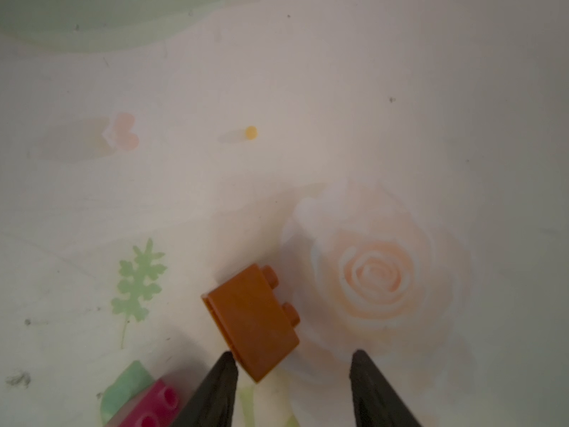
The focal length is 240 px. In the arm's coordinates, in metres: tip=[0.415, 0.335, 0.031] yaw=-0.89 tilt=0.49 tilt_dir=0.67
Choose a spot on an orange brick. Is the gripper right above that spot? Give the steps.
Orange brick: pixel (253, 321)
Spot straight below the gripper: (294, 351)
Error right in the image ≈ -0.018 m
Error up in the image ≈ 0.013 m
Image right, in the arm's axes = (cos(yaw), sin(yaw)) = (cos(-0.89), sin(-0.89)) = (0.629, -0.777)
Image up, in the arm's axes = (-sin(yaw), cos(yaw)) = (0.777, 0.629)
Move = error right × image right + error up × image up = -0.018 × (0.629, -0.777) + 0.013 × (0.777, 0.629) = (-0.001, 0.022) m
New position = tip + move = (0.415, 0.335) + (-0.001, 0.022) = (0.414, 0.357) m
Length of the move = √((-0.001)² + 0.022²) = 0.022 m
Lined up (within 0.02 m)? 0.022 ≥ 0.02, so no
